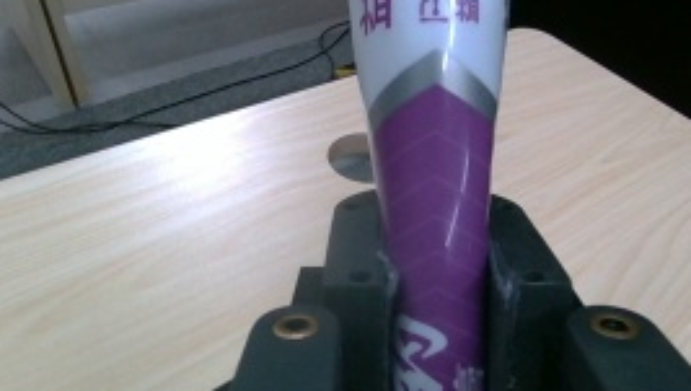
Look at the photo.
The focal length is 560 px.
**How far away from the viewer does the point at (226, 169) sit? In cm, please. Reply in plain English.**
The distance from the camera to the point at (226, 169) is 35 cm.

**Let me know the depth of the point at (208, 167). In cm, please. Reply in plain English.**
The camera sees the point at (208, 167) at a depth of 35 cm.

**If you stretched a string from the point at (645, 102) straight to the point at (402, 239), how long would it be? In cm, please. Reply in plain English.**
The vector from the point at (645, 102) to the point at (402, 239) has a length of 43 cm.

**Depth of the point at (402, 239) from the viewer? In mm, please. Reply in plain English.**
In this image, the depth of the point at (402, 239) is roughly 86 mm.

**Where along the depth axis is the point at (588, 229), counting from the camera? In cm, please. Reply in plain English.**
The camera sees the point at (588, 229) at a depth of 33 cm.

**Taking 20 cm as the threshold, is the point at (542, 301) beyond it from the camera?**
No

